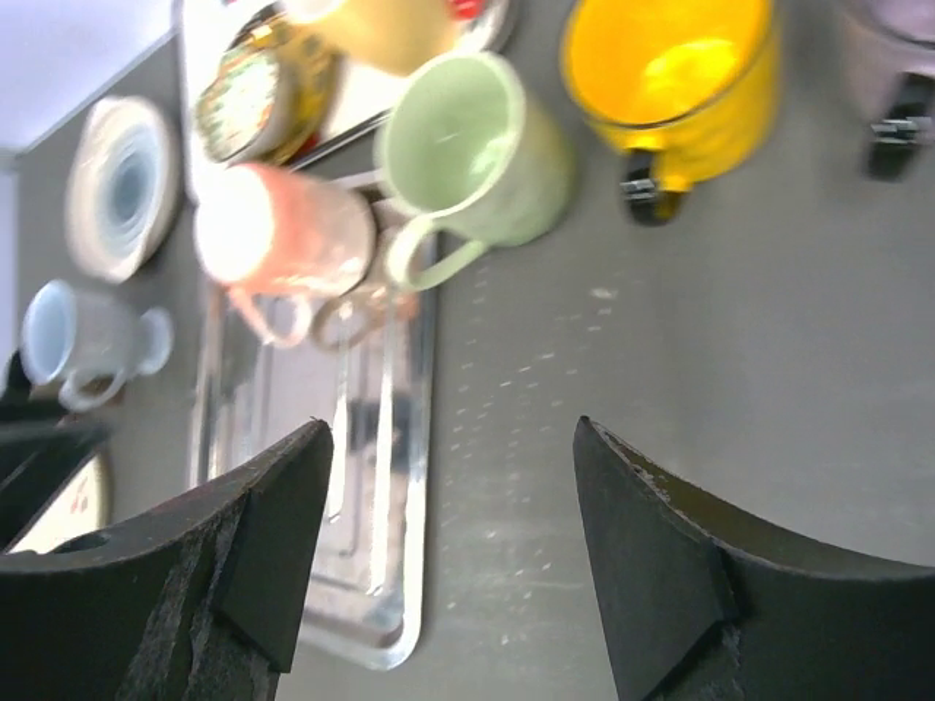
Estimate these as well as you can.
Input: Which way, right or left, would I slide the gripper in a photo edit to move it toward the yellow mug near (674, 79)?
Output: Right.
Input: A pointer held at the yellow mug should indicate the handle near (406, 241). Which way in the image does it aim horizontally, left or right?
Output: Left.
